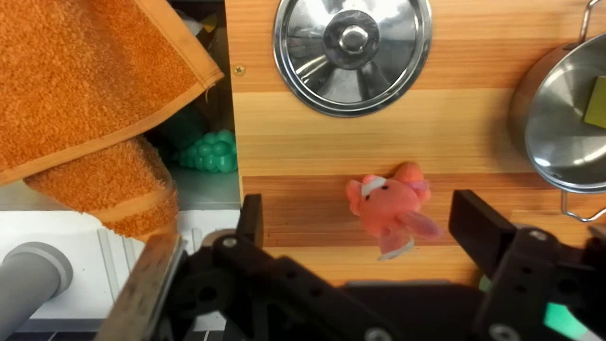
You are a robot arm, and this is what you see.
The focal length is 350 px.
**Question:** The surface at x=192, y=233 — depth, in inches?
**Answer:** 11.0 in

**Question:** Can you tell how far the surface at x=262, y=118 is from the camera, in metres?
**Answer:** 0.248 m

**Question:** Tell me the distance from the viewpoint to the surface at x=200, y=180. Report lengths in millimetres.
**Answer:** 321 mm

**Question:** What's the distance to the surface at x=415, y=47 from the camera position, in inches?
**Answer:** 8.9 in

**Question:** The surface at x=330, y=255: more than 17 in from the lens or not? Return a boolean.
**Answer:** false

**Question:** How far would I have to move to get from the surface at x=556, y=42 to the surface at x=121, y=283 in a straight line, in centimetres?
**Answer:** 37.1 cm

